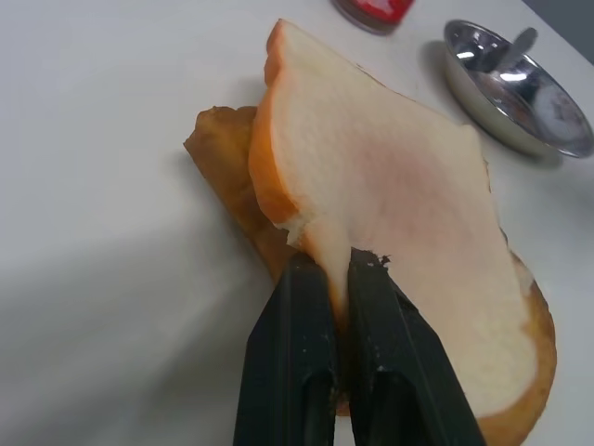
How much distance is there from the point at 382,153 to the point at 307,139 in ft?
0.120

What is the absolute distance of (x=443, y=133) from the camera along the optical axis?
16.0 centimetres

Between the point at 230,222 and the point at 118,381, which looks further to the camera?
the point at 230,222

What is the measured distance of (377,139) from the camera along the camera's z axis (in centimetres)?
13.5

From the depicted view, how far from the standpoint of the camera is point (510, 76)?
1.054ft

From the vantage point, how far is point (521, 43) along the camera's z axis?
30.6 cm

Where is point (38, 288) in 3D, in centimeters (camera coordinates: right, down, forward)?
(-6.7, 1.7, 9.4)

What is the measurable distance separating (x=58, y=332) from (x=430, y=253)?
0.365 feet

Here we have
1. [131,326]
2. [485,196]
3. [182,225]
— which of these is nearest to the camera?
[131,326]

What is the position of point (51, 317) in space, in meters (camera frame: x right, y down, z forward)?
(-0.062, 0.023, 0.092)

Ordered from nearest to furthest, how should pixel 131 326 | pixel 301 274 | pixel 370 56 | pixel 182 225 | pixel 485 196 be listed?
pixel 301 274
pixel 131 326
pixel 182 225
pixel 485 196
pixel 370 56

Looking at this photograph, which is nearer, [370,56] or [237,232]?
[237,232]

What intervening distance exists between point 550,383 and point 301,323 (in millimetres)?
115

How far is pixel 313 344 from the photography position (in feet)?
0.195

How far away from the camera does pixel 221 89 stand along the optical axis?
0.536 ft

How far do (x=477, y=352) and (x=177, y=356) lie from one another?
0.091m

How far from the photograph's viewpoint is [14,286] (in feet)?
0.301

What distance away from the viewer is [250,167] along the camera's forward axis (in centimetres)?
10.0

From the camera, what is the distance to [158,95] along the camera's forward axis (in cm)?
14.6

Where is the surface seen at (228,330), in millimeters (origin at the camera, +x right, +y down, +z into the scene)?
(-20, 31, 108)

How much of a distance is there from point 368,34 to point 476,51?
112 millimetres

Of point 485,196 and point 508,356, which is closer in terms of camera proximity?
point 508,356
